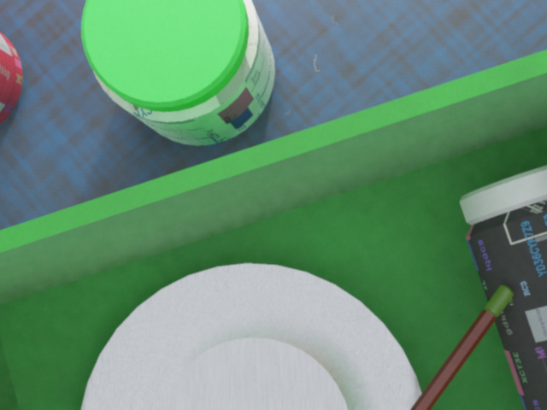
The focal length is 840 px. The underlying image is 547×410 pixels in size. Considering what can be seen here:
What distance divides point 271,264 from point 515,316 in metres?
0.137

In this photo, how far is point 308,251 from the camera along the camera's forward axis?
0.463 meters

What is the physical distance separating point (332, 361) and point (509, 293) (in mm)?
108

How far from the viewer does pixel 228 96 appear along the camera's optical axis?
39.9cm

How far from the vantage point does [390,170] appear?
42.7cm

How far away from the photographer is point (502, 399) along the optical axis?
17.47 inches

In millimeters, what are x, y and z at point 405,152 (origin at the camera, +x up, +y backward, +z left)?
(24, -380, -60)

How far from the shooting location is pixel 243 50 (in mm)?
388

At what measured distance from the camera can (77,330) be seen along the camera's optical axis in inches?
18.64

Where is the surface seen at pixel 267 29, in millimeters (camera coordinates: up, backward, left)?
(100, -480, 4)

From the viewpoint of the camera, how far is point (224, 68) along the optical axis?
381 millimetres

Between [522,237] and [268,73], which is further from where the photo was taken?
[268,73]

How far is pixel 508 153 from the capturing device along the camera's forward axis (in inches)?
17.92

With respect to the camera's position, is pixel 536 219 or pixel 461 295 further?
pixel 461 295

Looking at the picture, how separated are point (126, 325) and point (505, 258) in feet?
0.658

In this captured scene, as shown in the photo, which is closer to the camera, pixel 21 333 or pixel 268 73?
pixel 268 73

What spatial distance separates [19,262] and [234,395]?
0.159 metres
